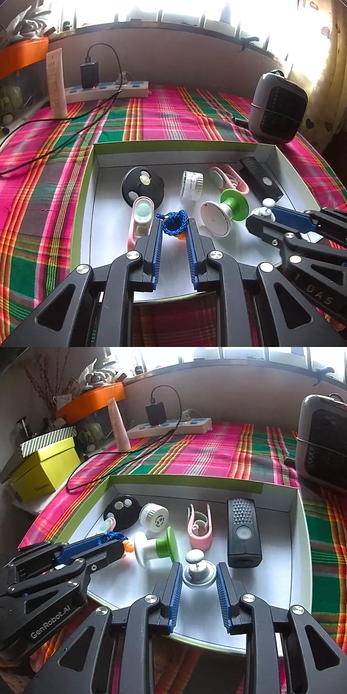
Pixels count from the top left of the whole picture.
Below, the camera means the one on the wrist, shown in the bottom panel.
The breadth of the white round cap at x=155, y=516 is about 30 millimeters.
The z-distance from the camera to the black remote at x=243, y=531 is 131 millimeters.
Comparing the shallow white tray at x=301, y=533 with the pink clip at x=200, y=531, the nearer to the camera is the shallow white tray.
